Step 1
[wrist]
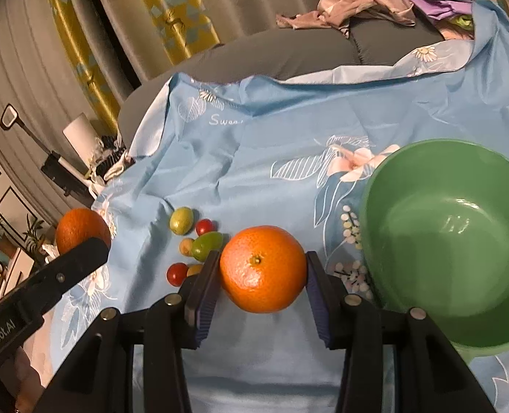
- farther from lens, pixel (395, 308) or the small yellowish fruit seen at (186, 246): the small yellowish fruit seen at (186, 246)
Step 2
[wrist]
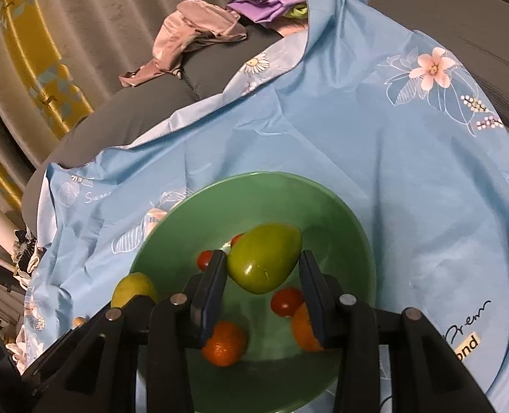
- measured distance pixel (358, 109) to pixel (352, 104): 0.025 meters
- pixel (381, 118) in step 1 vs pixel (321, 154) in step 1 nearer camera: pixel (321, 154) in step 1
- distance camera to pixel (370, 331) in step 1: 0.057 meters
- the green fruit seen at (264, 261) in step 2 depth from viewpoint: 0.104 meters
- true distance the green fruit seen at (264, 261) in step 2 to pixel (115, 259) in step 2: 0.315 meters
